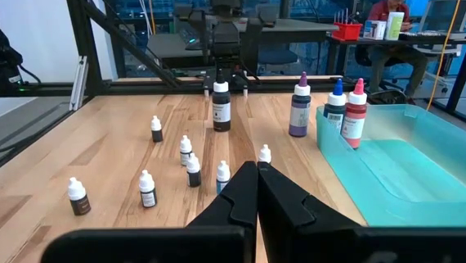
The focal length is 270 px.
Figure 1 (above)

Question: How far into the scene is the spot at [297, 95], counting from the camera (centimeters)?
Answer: 47.5 cm

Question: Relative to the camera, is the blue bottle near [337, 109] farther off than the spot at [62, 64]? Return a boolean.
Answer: False

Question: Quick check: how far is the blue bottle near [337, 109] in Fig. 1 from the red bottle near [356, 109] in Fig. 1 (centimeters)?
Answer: 3.3 cm

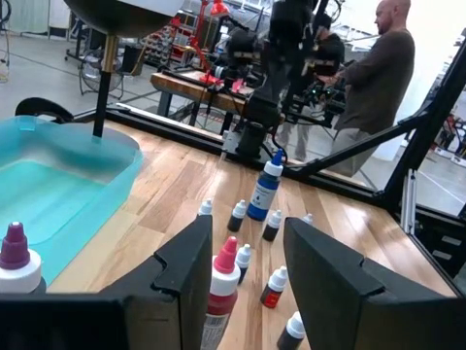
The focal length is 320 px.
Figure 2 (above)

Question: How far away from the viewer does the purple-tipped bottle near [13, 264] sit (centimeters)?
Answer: 16.8 cm

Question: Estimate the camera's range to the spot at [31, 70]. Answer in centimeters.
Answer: 395.4 cm

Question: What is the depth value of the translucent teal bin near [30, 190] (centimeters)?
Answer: 41.2 cm

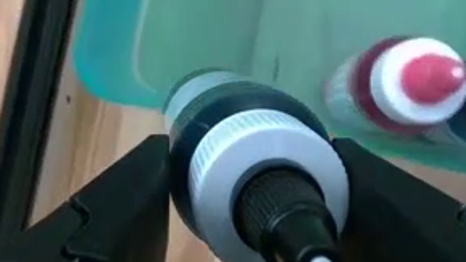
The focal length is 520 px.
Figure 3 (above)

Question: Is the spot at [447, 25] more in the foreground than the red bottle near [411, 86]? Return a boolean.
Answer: False

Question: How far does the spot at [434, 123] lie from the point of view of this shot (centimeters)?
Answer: 16.2 cm

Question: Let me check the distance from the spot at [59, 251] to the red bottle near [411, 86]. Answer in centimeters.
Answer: 12.5 cm

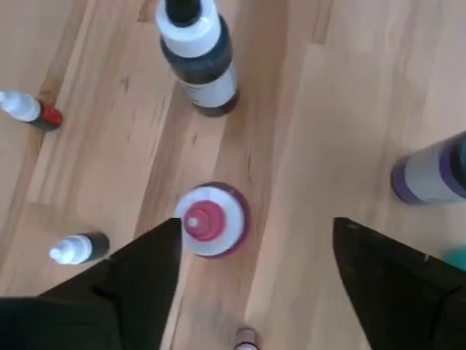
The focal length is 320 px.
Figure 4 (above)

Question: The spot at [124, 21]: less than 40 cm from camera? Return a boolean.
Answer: True

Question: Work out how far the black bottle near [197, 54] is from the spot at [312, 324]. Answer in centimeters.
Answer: 17.6 cm

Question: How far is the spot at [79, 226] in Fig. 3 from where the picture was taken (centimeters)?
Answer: 6.8 cm

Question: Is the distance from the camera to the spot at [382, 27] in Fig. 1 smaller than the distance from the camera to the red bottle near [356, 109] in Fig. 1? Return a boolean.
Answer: False

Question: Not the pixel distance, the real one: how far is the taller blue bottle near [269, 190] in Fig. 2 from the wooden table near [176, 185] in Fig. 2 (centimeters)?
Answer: 16.9 cm

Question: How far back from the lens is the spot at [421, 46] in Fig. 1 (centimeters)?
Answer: 257.1 cm

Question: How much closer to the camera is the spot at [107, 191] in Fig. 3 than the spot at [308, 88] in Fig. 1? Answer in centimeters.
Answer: 39.2 cm

